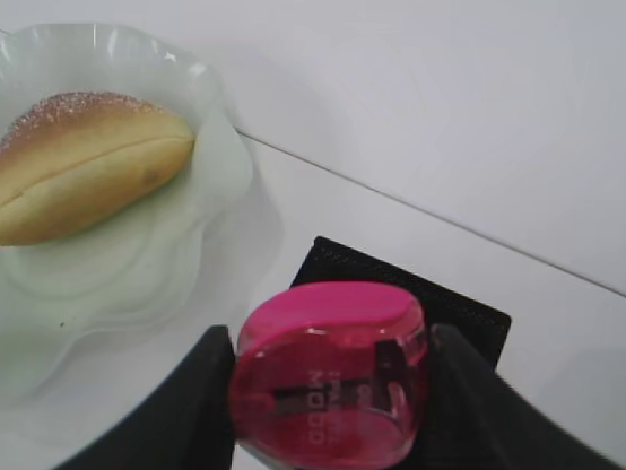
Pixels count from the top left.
Based on this photo, what's the distance between the plate at pixel x=200, y=89 and the bread at pixel x=83, y=162?
a: 118 millimetres b: 256 millimetres c: 80 millimetres d: 174 millimetres
c

What's the difference between how far the bread at pixel x=83, y=162 is and how far the point at x=563, y=433 is from the camera?
a: 111 millimetres b: 410 millimetres c: 789 millimetres d: 213 millimetres
d

Guess how far the pink pencil sharpener at pixel x=331, y=381 is from the lens.
a: 66 millimetres b: 108 millimetres
b

camera distance: the point at x=61, y=440 less than the plate at pixel x=200, y=89?
a: No b: Yes
b

I want to know how far the point at x=563, y=433 is from the pink pencil sharpener at pixel x=331, y=381.
a: 44 millimetres b: 10 millimetres c: 21 millimetres
a

I'd like the distance from the camera to the point at x=131, y=138.
a: 87 millimetres b: 199 millimetres c: 132 millimetres d: 301 millimetres
d

How far away from the viewer does the point at x=85, y=131 sit?
a: 295 millimetres b: 79 millimetres c: 153 millimetres
a

How far from the camera would you say the point at x=163, y=225 is?
a: 331 millimetres b: 540 millimetres
a

